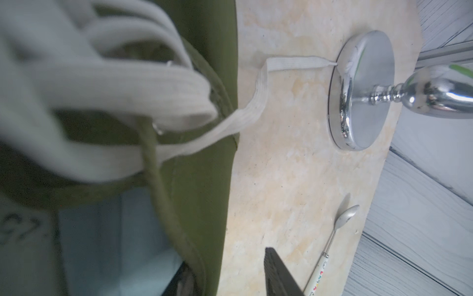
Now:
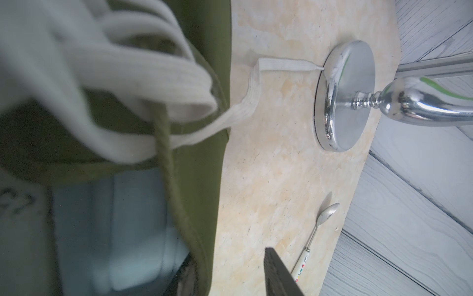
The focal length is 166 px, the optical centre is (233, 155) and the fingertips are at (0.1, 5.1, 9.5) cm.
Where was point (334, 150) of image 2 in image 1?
[351, 149]
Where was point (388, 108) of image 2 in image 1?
[412, 102]
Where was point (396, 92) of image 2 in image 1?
[422, 83]
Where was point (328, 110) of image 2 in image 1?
[344, 107]
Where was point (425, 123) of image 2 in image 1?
[455, 115]
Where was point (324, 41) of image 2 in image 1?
[336, 34]
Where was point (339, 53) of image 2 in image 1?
[353, 45]
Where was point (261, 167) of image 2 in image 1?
[273, 172]
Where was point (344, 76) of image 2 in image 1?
[360, 70]
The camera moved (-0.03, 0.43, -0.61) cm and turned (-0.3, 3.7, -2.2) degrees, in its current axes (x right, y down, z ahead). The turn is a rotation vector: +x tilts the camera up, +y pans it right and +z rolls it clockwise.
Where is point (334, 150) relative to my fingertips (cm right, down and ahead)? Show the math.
In image 1: (351, 149)
Lens distortion: small
Corrected for the turn = (351, 149) rotated by (0.3, -3.7, 2.2) degrees = (336, 153)
Shift in y = 153 - 150 = 3 px, too small to triangulate
Estimated depth ≈ 25.6 cm
Right of the camera = (x - centre x) × depth / focal length = (334 - 233) × 25.6 / 166 = 15.6 cm
Down from the camera = (y - centre y) × depth / focal length = (150 - 155) × 25.6 / 166 = -0.8 cm
From the fingertips = (right, down, depth) - fingertips = (15.6, -0.8, 25.6) - (0.1, 5.1, 9.5) = (15.5, -5.9, 16.1) cm
Would the fingertips close on that exact spot? no
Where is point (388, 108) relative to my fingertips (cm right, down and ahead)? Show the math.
In image 1: (412, 102)
Lens distortion: small
Corrected for the turn = (412, 102) rotated by (0.3, -3.7, 2.2) degrees = (392, 111)
Shift in x = 392 - 388 = 4 px, too small to triangulate
Estimated depth ≈ 21.3 cm
Right of the camera ≈ 19.9 cm
Down from the camera ≈ -5.6 cm
From the fingertips = (right, down, depth) - fingertips = (19.9, -5.6, 21.3) - (0.1, 5.1, 9.5) = (19.8, -10.7, 11.8) cm
Would the fingertips close on that exact spot? no
